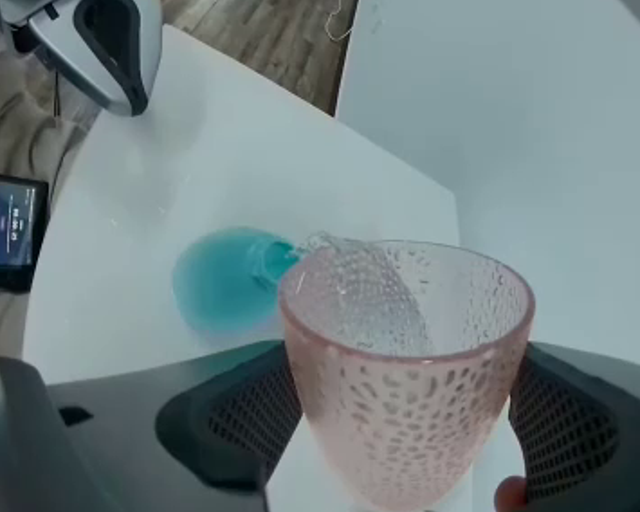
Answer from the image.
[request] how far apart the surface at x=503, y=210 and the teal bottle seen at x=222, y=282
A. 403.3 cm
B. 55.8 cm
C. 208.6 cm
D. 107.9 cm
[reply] B
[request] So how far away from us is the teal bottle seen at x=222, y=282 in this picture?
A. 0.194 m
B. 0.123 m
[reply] A
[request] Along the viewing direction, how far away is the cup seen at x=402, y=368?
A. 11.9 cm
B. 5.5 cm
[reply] B
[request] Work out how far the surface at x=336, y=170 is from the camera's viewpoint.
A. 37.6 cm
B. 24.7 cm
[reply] A
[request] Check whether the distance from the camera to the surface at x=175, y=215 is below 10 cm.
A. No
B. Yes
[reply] A
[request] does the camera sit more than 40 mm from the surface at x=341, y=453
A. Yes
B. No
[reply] A
